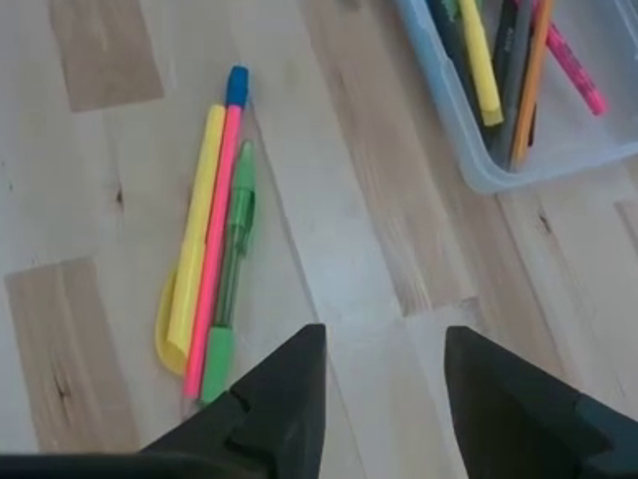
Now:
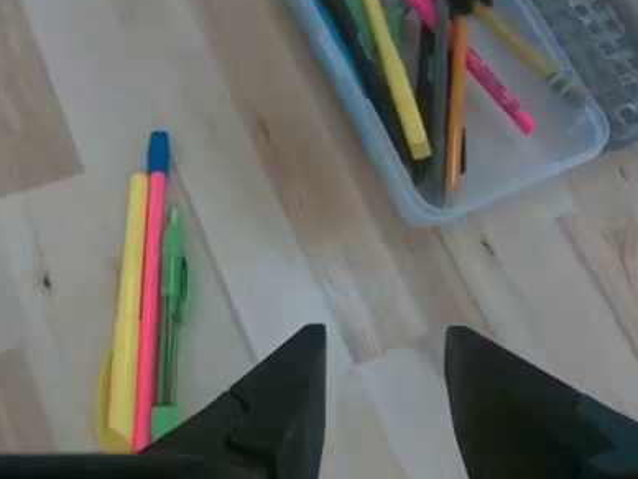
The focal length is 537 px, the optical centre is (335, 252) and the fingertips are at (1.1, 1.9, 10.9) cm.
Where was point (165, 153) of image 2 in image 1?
[243, 89]
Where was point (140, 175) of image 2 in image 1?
[218, 106]
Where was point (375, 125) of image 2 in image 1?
[451, 86]
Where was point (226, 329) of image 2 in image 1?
[285, 264]
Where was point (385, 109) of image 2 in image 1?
[462, 72]
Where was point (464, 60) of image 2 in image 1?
[545, 34]
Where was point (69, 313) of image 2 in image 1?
[139, 230]
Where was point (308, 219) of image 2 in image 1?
[373, 170]
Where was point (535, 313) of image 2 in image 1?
[583, 292]
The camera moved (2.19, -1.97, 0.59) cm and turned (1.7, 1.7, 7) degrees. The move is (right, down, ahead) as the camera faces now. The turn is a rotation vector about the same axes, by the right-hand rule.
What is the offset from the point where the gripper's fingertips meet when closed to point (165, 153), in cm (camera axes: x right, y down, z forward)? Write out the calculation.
In image 1: (243, 89)
Lens distortion: small
With the camera's turn undone = (243, 89) rotated by (-1.7, -1.7, -7) degrees = (209, 119)
Disparity in x = 209 - 165 = 44 px
Pixels from centre = 209 - 335 = -126 px
Depth = (focal length * move right - pixels from centre * move ahead) / disparity = (537 * 2.19 - (-126) * 0.59) / 44 = (1176.03 - (-74.34)) / 44 = 1250.37 / 44 = 28.4 cm
Right of the camera = (x - centre x) * depth / focal length = (165 - 335) * 28.4 / 537 = -9.0 cm
Down from the camera = (y - centre y) * depth / focal length = (153 - 252) * 28.4 / 537 = -5.2 cm
Offset = (right, down, depth) - fingertips = (-9.0, -5.2, 28.4) - (1.1, 1.9, 10.9) = (-10.1, -7.1, 17.5) cm
Would closing now pinch that exact spot? no
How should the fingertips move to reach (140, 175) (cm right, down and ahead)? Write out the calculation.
In image 1: (218, 106)
Lens distortion: small
With the camera's turn undone = (218, 106) rotated by (-1.7, -1.7, -7) degrees = (186, 138)
Disparity in x = 186 - 140 = 46 px
Pixels from centre = 186 - 335 = -149 px
Depth = (focal length * move right - pixels from centre * move ahead) / disparity = (537 * 2.19 - (-149) * 0.59) / 46 = (1176.03 - (-87.91)) / 46 = 1263.94 / 46 = 27.5 cm
Right of the camera = (x - centre x) * depth / focal length = (140 - 335) * 27.5 / 537 = -10.0 cm
Down from the camera = (y - centre y) * depth / focal length = (175 - 252) * 27.5 / 537 = -3.9 cm
Offset = (right, down, depth) - fingertips = (-10.0, -3.9, 27.5) - (1.1, 1.9, 10.9) = (-11.1, -5.8, 16.6) cm
Would closing now pinch that exact spot? no
